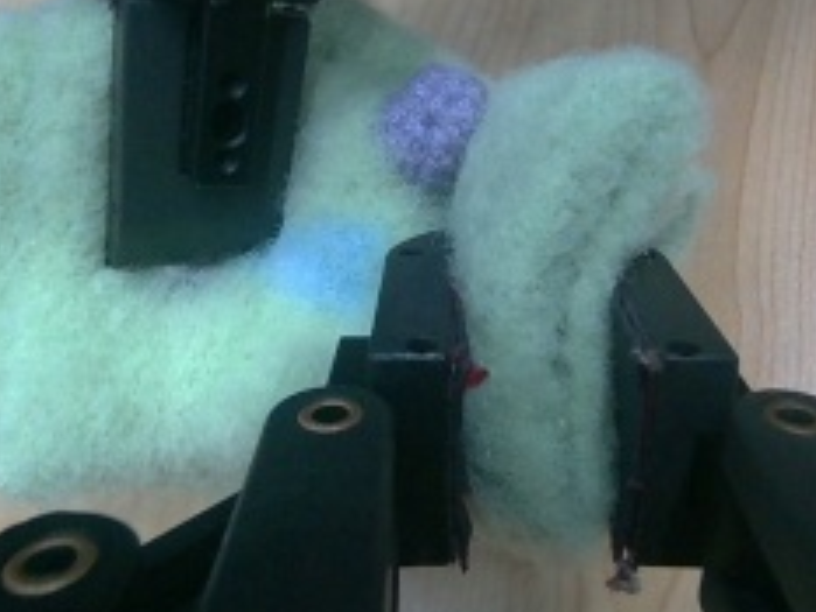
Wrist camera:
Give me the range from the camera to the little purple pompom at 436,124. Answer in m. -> Depth: 0.091 m.
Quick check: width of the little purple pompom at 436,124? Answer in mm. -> 11 mm, roughly.
